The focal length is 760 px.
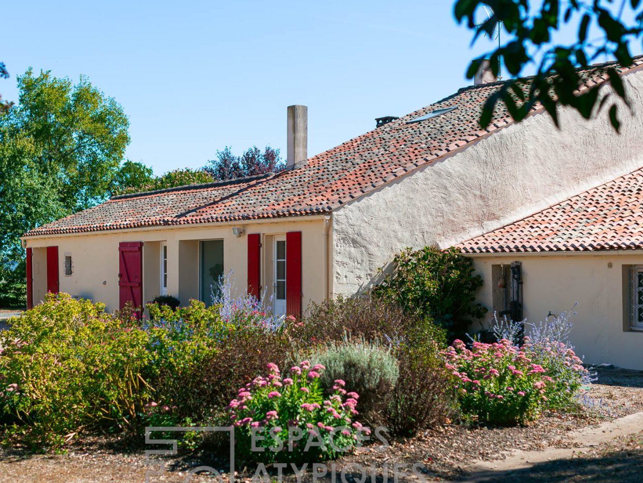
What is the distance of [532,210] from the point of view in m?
17.1

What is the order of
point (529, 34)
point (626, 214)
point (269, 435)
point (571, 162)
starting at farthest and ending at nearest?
1. point (571, 162)
2. point (626, 214)
3. point (269, 435)
4. point (529, 34)

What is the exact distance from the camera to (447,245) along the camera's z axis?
15.9 metres

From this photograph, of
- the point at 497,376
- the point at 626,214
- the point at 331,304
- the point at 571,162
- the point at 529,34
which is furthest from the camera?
the point at 571,162

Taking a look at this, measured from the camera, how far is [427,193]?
15.5 meters

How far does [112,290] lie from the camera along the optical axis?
779 inches

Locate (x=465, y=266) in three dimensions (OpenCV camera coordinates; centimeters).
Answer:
(289, 50, 1550)

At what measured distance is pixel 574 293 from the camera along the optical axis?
550 inches

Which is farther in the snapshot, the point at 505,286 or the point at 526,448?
the point at 505,286

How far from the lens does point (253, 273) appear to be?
50.6ft

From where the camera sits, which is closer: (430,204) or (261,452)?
(261,452)

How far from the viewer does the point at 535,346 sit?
9141 mm

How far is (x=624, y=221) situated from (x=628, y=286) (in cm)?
154

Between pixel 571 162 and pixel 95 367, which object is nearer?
pixel 95 367

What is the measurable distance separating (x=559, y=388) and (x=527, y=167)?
29.4 feet

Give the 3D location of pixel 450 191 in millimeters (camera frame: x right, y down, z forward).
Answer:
(2644, -1039, 15809)

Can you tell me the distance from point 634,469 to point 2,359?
6312mm

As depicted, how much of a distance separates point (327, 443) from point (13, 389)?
10.8ft

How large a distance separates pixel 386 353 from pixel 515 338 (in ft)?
24.8

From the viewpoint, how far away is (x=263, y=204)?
1609cm

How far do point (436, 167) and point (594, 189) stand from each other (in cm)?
454

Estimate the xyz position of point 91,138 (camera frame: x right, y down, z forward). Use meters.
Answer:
(-13.28, -5.95, 43.34)

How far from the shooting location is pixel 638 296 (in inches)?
527
